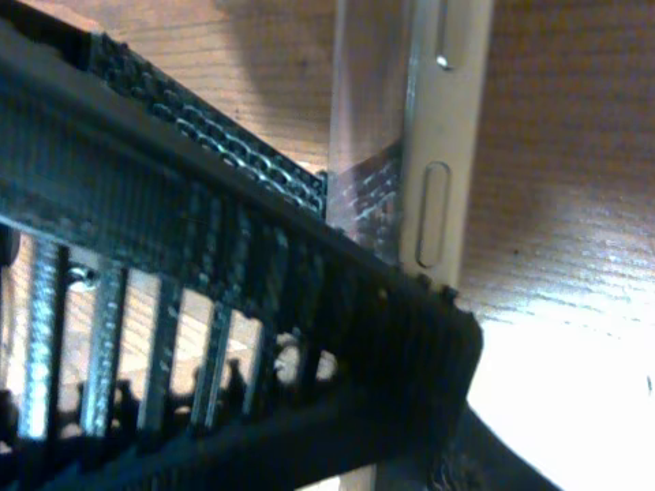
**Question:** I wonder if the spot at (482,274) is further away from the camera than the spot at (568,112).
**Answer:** yes

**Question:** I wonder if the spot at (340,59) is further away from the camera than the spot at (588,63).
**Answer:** yes

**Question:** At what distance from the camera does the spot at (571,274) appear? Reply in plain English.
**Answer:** Depth: 4.8 in.

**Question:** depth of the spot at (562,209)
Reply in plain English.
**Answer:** Somewhere near 4.7 in.

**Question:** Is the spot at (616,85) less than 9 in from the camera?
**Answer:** yes

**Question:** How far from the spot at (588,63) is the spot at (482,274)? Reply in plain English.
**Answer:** About 2.5 in, straight-line.

